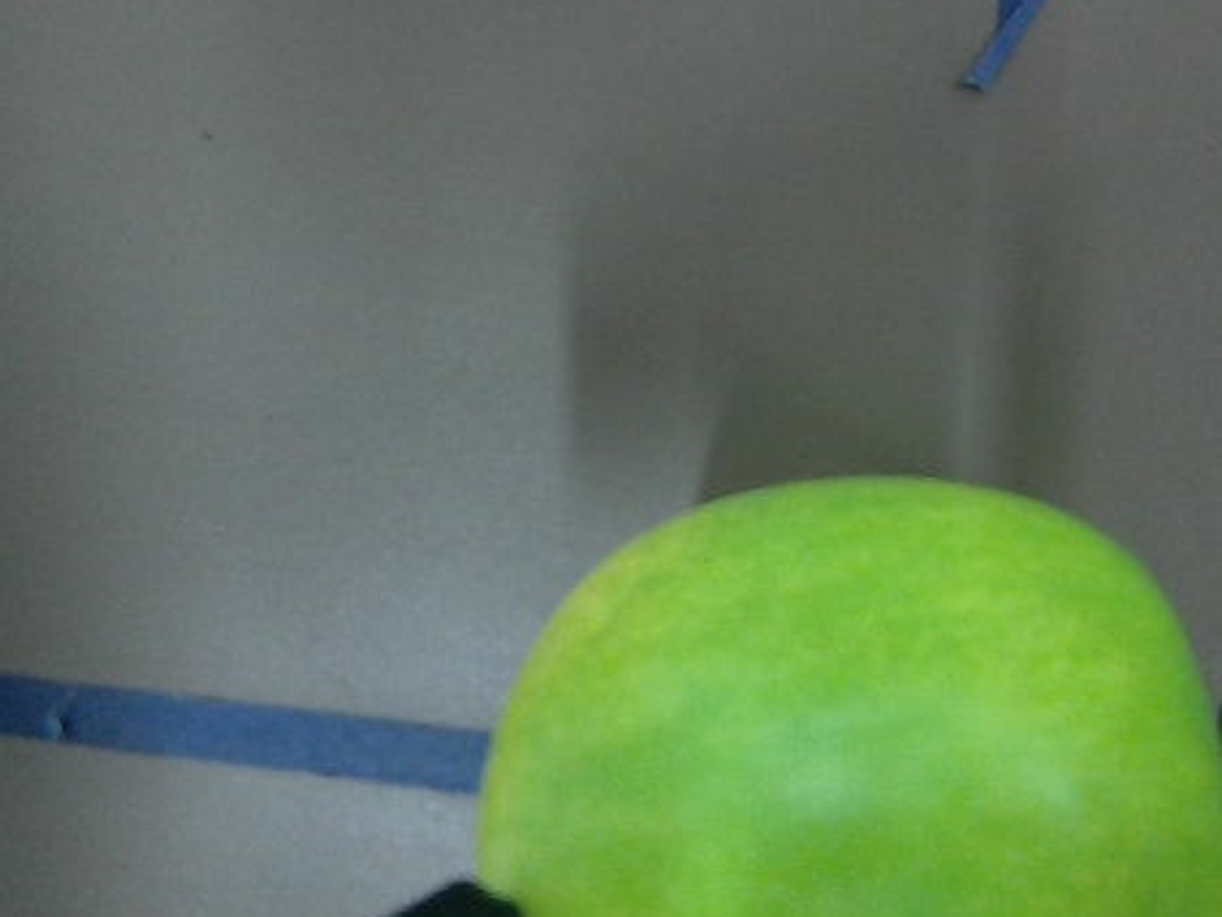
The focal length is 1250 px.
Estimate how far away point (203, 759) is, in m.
0.189
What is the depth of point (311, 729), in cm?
18.6
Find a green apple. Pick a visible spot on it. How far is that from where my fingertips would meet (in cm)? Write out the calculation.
Where the fingertips would meet: at (823, 737), depth ≈ 16.0 cm
Green apple: at (837, 705), depth ≈ 13.8 cm
Forward = object depth - fingertip depth = 13.8 - 16.0 = -2.2 cm
Right of the fingertips ≈ 0.0 cm
Down from the fingertips ≈ -1.1 cm
Total distance = √(forward² + right² + down²) = √((-2.2)² + 0.0² + (-1.1)²) = 2.5 cm
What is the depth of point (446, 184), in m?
0.175
